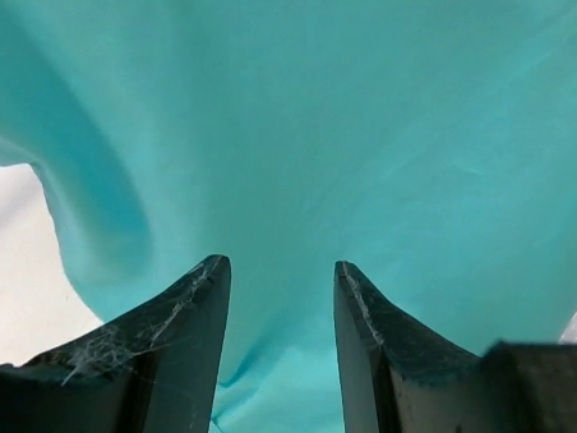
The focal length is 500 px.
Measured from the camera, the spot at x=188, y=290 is 11.4 cm away.
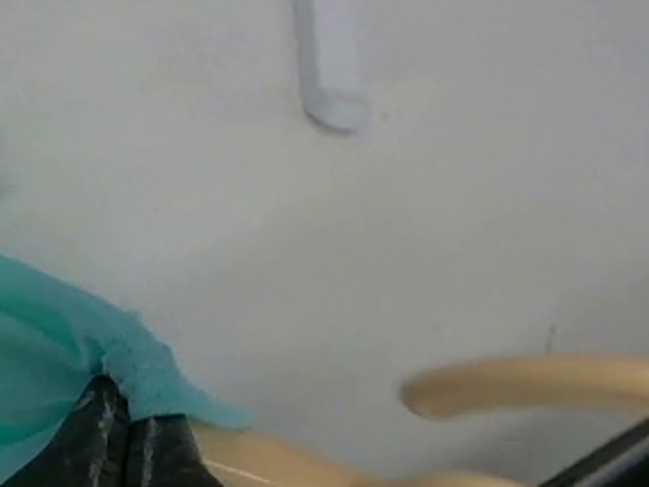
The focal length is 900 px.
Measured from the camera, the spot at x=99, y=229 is 45.5 cm away.
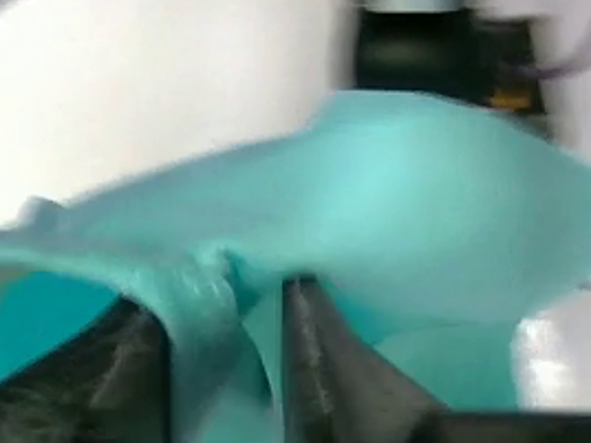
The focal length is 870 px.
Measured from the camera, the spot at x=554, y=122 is 56.6 cm away.
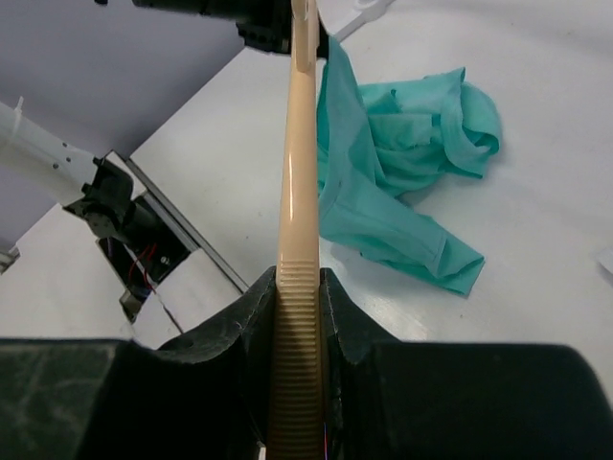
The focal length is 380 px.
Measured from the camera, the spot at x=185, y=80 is 82.4 cm away.
